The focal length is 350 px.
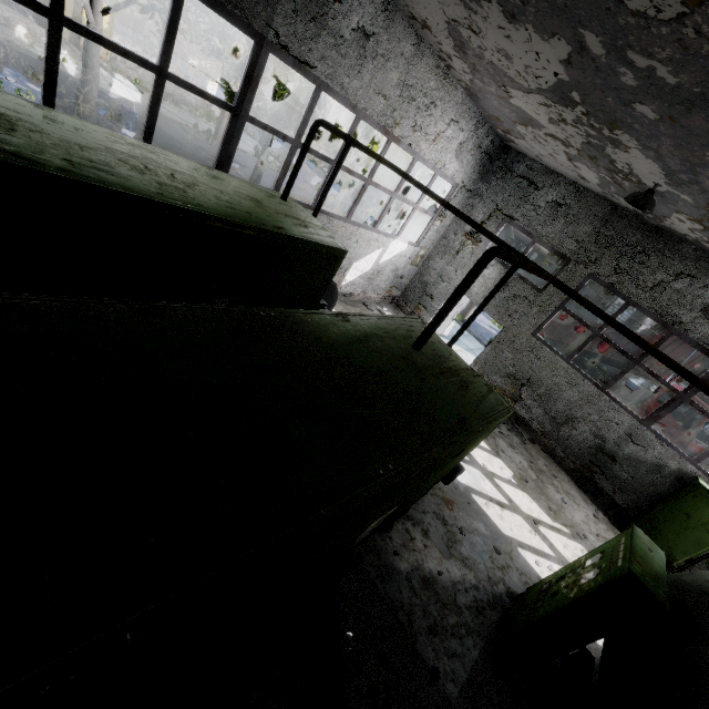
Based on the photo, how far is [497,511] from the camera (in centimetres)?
802

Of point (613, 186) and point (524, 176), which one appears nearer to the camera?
point (613, 186)

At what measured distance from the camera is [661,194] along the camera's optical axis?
7406mm

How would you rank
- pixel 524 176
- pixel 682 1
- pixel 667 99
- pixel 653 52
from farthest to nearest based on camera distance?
1. pixel 524 176
2. pixel 667 99
3. pixel 653 52
4. pixel 682 1

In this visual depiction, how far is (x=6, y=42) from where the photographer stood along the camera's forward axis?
15.4 metres

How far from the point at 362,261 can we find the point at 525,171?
6173 mm

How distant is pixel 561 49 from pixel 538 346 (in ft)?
28.4

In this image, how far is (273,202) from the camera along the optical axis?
21.1ft

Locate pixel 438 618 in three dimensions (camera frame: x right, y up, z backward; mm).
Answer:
(1246, -3936, -5281)

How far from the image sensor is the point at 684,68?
12.2ft

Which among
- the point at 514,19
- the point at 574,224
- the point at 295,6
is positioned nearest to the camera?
the point at 514,19

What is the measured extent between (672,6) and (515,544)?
8327mm

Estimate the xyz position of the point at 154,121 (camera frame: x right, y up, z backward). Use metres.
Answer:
(-3.38, 3.94, -5.98)

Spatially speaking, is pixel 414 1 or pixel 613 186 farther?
pixel 613 186

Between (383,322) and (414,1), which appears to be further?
(414,1)

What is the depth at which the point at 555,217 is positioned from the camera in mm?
11312

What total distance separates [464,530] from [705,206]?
25.0 ft

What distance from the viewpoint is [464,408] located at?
407cm

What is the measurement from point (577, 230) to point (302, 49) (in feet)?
30.1

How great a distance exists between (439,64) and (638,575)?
10565 mm

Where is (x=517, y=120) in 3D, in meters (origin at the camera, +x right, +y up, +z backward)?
(4.10, 5.88, -8.90)

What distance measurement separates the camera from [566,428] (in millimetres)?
11438

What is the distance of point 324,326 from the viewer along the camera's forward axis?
381 cm
